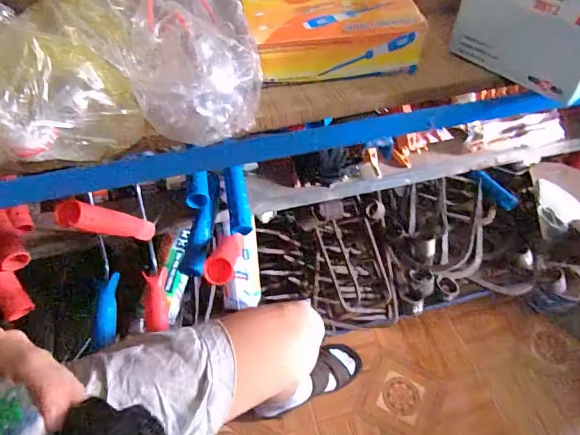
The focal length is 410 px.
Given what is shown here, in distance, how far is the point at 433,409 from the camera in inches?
37.03

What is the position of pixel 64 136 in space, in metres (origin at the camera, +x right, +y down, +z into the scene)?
(-0.167, -0.060, 0.298)

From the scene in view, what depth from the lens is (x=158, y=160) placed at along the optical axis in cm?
35.6

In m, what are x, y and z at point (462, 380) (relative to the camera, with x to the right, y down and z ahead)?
(0.410, 0.387, 0.988)

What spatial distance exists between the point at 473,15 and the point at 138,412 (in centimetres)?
48.1

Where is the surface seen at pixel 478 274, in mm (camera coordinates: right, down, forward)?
(441, 132, 955)

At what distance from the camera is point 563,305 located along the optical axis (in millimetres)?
1032

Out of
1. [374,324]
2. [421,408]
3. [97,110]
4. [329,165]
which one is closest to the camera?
[97,110]

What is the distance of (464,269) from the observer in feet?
3.00

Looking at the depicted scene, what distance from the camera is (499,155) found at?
2.320 ft

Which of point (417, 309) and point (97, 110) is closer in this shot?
point (97, 110)

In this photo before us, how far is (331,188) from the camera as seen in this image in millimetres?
649

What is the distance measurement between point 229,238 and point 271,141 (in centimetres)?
21.3

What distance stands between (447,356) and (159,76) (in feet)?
3.16

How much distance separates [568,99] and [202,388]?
0.46m

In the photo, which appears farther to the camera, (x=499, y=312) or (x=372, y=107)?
(x=499, y=312)

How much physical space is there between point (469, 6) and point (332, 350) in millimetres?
759

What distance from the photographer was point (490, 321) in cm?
108.3

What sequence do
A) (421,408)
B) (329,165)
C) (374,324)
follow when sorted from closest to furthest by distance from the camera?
1. (329,165)
2. (374,324)
3. (421,408)

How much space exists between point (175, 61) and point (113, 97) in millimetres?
58

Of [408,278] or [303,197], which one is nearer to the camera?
[303,197]

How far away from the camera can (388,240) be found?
2.966 ft

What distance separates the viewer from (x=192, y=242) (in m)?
0.56
